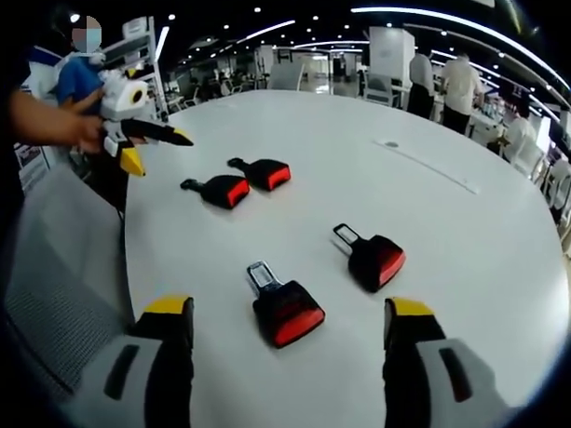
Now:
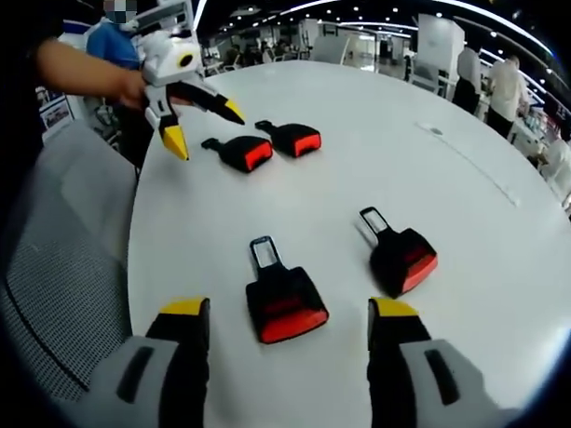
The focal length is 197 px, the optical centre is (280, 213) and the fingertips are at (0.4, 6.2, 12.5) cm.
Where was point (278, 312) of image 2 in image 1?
[283, 319]
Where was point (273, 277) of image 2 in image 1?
[272, 293]
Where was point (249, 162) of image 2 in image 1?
[231, 199]
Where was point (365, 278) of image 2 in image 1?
[346, 281]
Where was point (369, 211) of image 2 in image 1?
[340, 227]
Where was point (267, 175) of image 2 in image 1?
[248, 209]
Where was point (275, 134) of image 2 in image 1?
[248, 171]
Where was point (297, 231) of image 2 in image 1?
[283, 252]
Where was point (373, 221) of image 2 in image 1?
[346, 235]
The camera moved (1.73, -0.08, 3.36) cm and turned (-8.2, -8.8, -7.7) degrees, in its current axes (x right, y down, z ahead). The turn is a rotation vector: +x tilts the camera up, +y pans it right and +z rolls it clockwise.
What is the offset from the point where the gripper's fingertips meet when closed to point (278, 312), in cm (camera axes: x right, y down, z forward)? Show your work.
In image 1: (283, 319)
Lens distortion: too large to triangulate
Depth ~ 11.6 cm
Right of the camera ~ -0.2 cm
Down from the camera ~ 6.4 cm
Offset = (right, down, depth) - fingertips = (-0.2, 6.4, 11.6) - (0.4, 6.2, 12.5) = (-0.6, 0.2, -0.9) cm
Between the fingers? yes
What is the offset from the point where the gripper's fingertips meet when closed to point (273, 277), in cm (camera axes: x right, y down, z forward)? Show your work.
In image 1: (272, 293)
Lens distortion: small
With the camera's turn undone = (272, 293) rotated by (8.2, 8.8, 7.7) degrees = (294, 262)
Parallax in x = 294 - 273 = 21 px
Pixels from centre = 294 - 280 = 14 px
Depth = (focal length * move right - pixels from centre * move ahead) / parallax = (197 * 1.73 - 14 * 3.36) / 21 = (340.81 - 47.04) / 21 = 293.77 / 21 = 14.0 cm
Right of the camera ~ -0.6 cm
Down from the camera ~ 4.7 cm
Offset = (right, down, depth) - fingertips = (-0.6, 4.7, 14.0) - (0.4, 6.2, 12.5) = (-1.0, -1.5, 1.5) cm
Between the fingers? maybe
